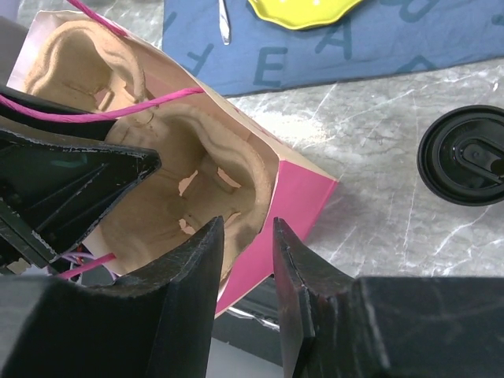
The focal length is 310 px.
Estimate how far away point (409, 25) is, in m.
0.370
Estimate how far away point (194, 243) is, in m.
0.107
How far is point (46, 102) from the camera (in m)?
0.178
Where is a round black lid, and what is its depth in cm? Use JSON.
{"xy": [461, 150], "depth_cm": 26.6}
